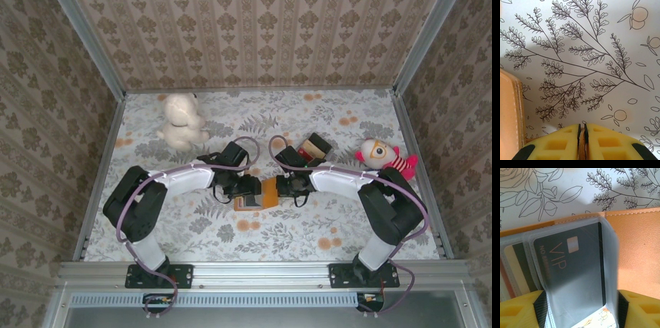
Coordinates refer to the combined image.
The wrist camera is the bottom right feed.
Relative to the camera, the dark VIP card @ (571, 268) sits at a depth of 3.8 in.
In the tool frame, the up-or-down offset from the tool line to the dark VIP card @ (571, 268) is 0.6 in up.
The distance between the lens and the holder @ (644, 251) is 4.1 in.
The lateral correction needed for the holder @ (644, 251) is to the right.
